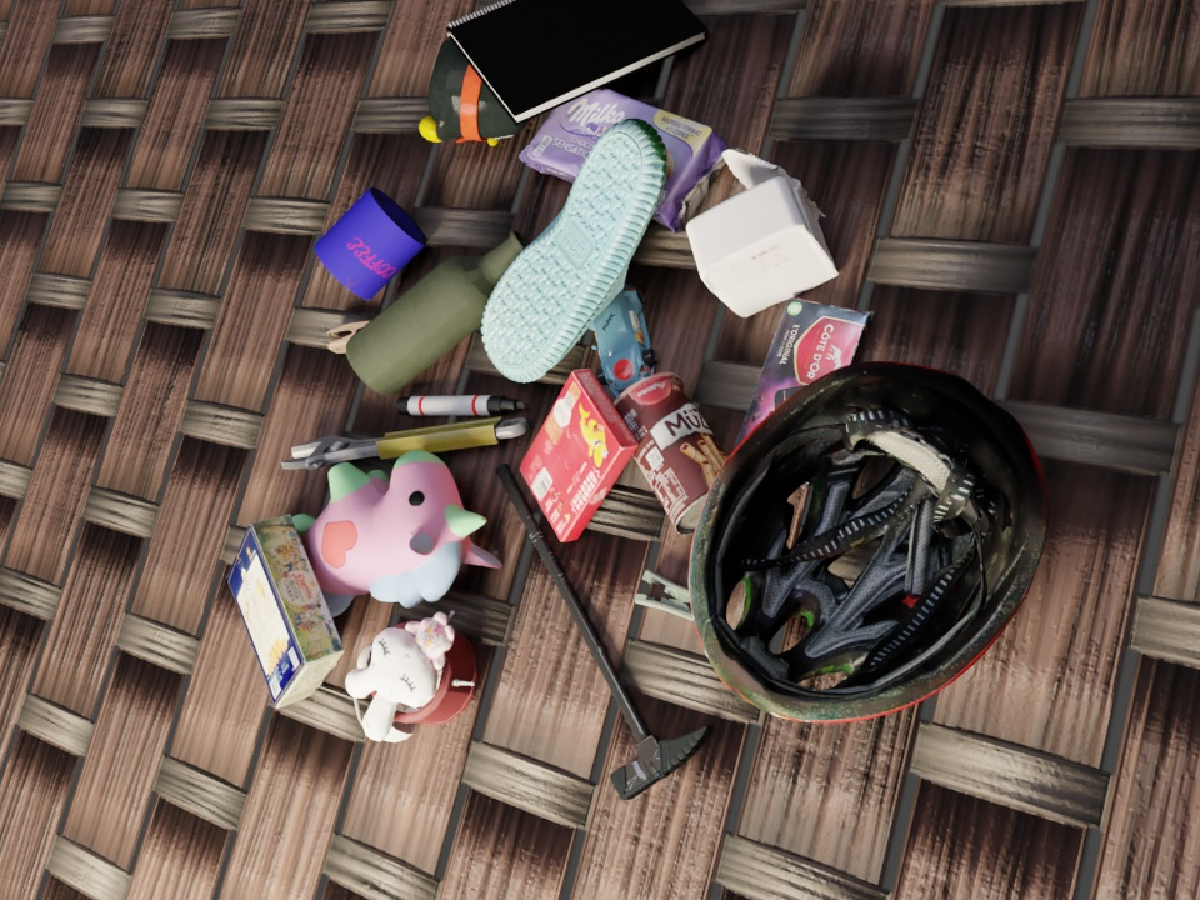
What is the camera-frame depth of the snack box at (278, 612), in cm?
108.5
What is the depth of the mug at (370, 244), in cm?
119.5
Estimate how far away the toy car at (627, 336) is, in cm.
104.2
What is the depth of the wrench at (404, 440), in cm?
112.1
